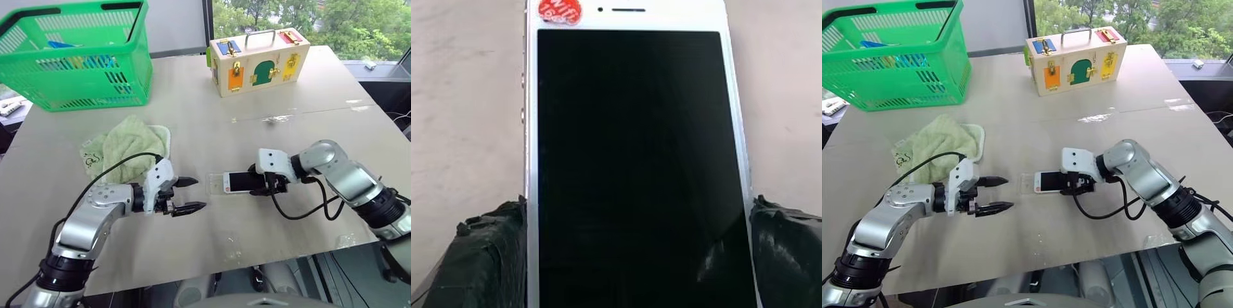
Looking at this photo, what's the depth of pixel (573, 115)? Tell me briefly. Answer: Roughly 10.9 centimeters.
Say how far pixel (768, 196) is from the white smartphone at pixel (639, 199). Tell me briefly. Answer: Estimated: 4.0 centimeters.
How far back from the lens is the white smartphone at pixel (639, 199)? Tell me briefly. Answer: Roughly 10.2 centimeters from the viewpoint.
Tell me the distance from the viewpoint to pixel (744, 19). Answer in a sentence. Answer: That's 13.9 centimeters.
How far off is pixel (640, 114) from pixel (744, 19)? Answer in a sentence. Answer: That's roughly 5.4 centimeters.
